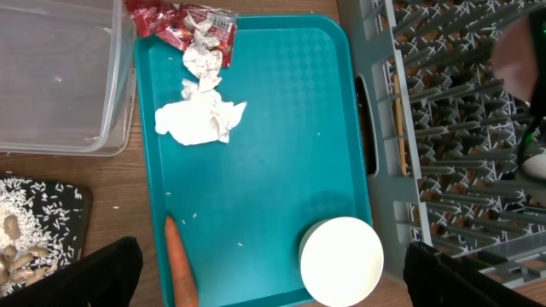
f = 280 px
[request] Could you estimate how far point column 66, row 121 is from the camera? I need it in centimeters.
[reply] 34.8 cm
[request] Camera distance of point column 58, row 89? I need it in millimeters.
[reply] 347 mm
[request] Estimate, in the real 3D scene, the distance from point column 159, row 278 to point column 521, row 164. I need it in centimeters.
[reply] 57.9 cm
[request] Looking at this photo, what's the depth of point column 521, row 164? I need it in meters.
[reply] 0.445 m
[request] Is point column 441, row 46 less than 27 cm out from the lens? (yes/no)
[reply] no
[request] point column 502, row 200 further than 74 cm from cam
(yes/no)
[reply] no
